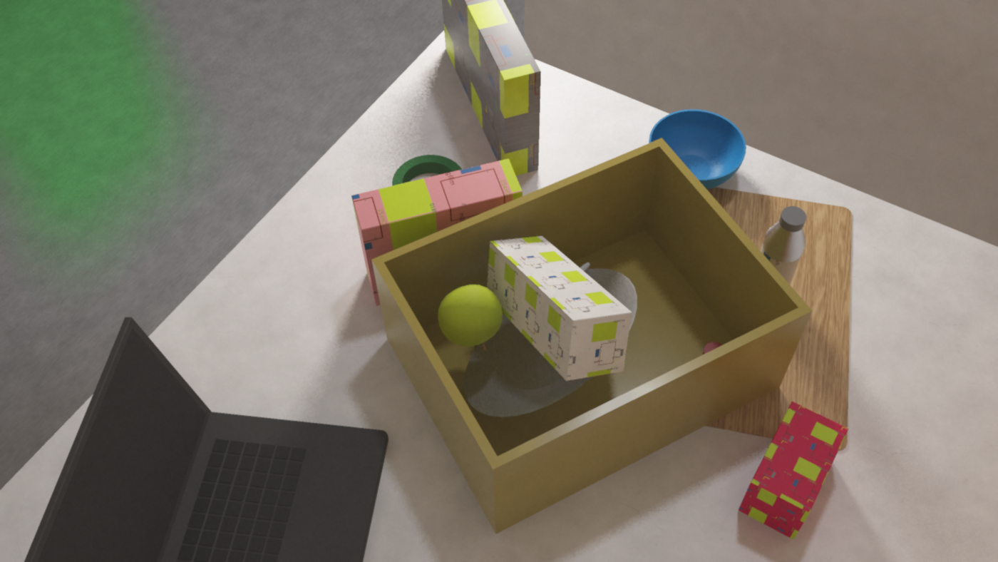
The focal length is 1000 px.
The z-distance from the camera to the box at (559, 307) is 1.04m.
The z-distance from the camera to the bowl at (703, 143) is 1.47m.
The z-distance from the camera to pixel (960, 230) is 1.73m.
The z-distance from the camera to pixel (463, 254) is 1.22m.
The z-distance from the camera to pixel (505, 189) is 1.23m.
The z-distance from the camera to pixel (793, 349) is 1.17m.
